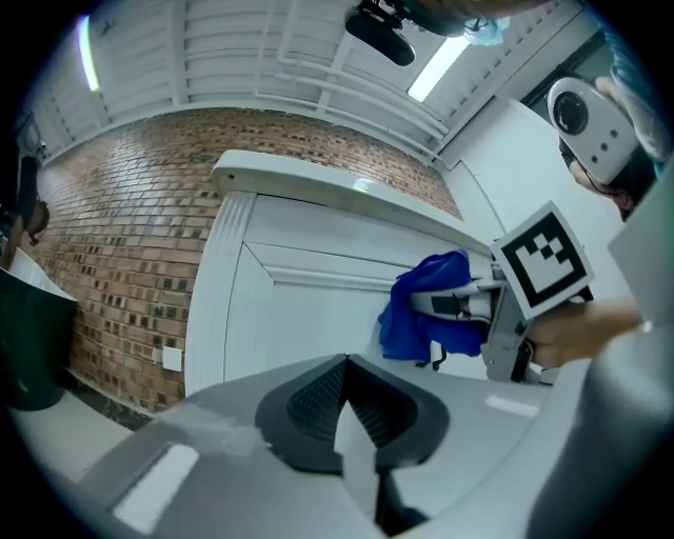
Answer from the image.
- If I drew a straight line from the bunched blue cloth at <402, 324> to the cabinet door at <305, 315>, how long would it be in cm?
= 12.6
- how far is it point <255, 397> to point <375, 321>
(Unit: cm)
= 19.7
- From the viewpoint of this shot, is the bunched blue cloth at <402, 324> under 40 centimetres away?
= Yep
- Depth reading at the cabinet door at <305, 315> in cm?
= 19.7
- Point <372, 350> and point <411, 297>: distance in cm?
= 9.2
- Work out how far point <375, 321> is from the camera's viewpoint. (Unit: cm)
= 22.9
- Point <290, 184> or point <255, 397>, farther from camera?
= point <290, 184>
- From this vantage point, how far off is point <240, 304> in cm?
= 16.8
